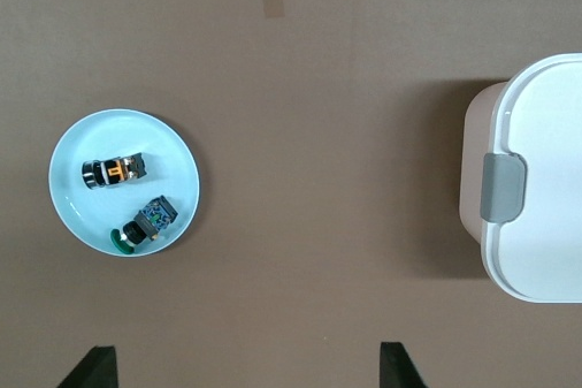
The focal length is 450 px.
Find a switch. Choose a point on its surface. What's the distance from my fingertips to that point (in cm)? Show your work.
Where the fingertips would meet: at (251, 352), depth ~ 16.4 cm
Switch: at (113, 170), depth ~ 52.4 cm
Forward = object depth - fingertip depth = 52.4 - 16.4 = 36.0 cm
Right of the fingertips ~ -18.6 cm
Down from the fingertips ~ -7.7 cm
Total distance = sqrt(forward**2 + right**2 + down**2) = sqrt(36.0**2 + (-18.6)**2 + (-7.7)**2) = 41.2 cm
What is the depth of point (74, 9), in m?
0.52
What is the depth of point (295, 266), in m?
0.59
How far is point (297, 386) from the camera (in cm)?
62.3
